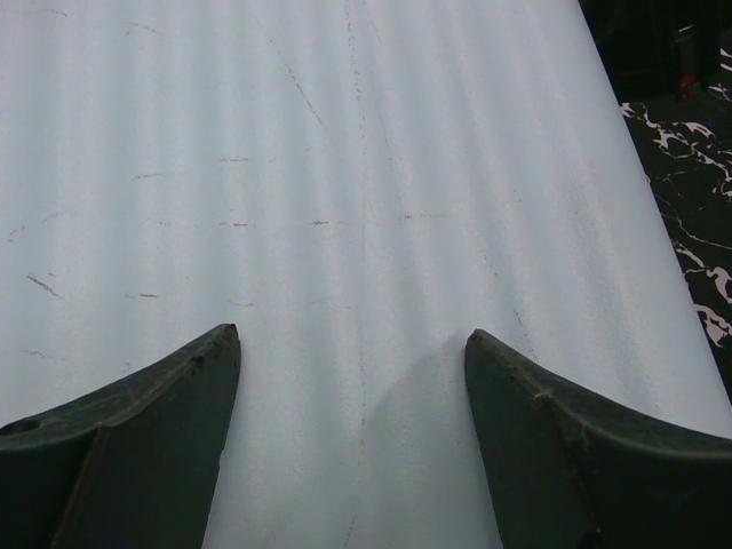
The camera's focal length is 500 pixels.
1. The ribbed shell near (284, 172) from the point at (519, 423), distance? Answer in a sentence.
The actual distance between the ribbed shell near (284, 172) and the point at (519, 423) is close to 110 mm.
2. How much distance lies between the point at (380, 347) and the point at (450, 350), point to point? Answer in a sentence.
Going straight from the point at (380, 347) to the point at (450, 350) covers 21 mm.
3. Is the camera closer to the point at (118, 394) than to the ribbed shell near (284, 172)?
Yes.
4. Looking at this photo, is the point at (519, 423) farther from the camera than the point at (450, 350)?
No.
5. Taking depth into account, what's the distance between the point at (118, 394) and the point at (260, 126)? Answer in a sentence.
As the crow flies, the point at (118, 394) to the point at (260, 126) is 110 mm.
6. How far away from the viewer does the point at (175, 381) sit? Answer in a sentence.
The camera is separated from the point at (175, 381) by 100 mm.
7. For this image, determine the depth of the point at (380, 347). Answer in a sentence.
The range from the camera to the point at (380, 347) is 152 mm.
8. Judging from the image, how far is the point at (175, 381) from the point at (499, 227)? Answer in a sentence.
The segment joining the point at (175, 381) and the point at (499, 227) has a length of 111 mm.
